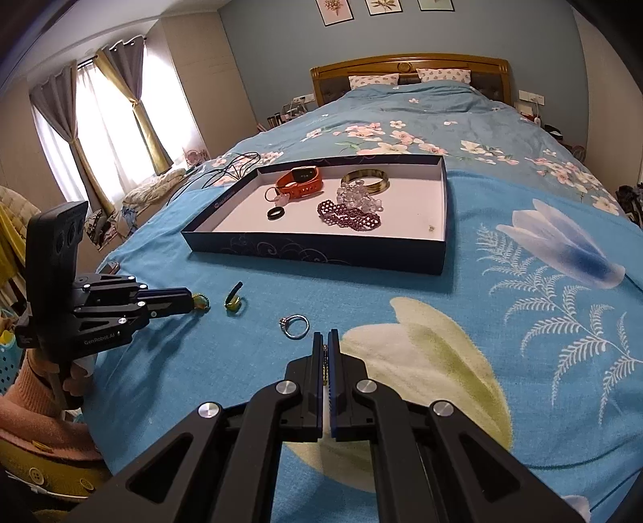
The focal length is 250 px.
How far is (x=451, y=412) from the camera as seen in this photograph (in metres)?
0.061

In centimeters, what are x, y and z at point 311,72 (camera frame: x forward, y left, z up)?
(179.4, 11.4, 201.8)

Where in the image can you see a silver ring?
(295, 325)

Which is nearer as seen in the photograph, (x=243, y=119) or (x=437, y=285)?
(x=437, y=285)

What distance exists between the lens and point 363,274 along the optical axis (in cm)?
19.2

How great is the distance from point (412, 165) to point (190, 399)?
0.346m

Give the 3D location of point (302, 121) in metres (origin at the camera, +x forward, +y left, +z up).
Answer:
(1.263, 0.125, 0.940)

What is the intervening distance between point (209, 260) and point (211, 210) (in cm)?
9.3

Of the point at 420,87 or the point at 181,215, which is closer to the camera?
the point at 181,215

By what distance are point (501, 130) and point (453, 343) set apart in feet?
3.566

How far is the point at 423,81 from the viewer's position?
4.384 feet

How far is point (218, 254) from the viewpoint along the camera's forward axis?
0.271m

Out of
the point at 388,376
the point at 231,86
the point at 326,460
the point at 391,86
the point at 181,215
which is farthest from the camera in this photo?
the point at 231,86

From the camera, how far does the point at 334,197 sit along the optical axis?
294 millimetres

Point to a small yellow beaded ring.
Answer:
(325,364)

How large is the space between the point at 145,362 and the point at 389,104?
59.75 inches

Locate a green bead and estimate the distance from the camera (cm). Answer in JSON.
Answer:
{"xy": [232, 303], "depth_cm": 19.7}

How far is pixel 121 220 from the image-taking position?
1.510m

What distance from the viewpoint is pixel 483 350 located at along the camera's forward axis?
0.122 metres

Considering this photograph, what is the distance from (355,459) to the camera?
0.330 ft
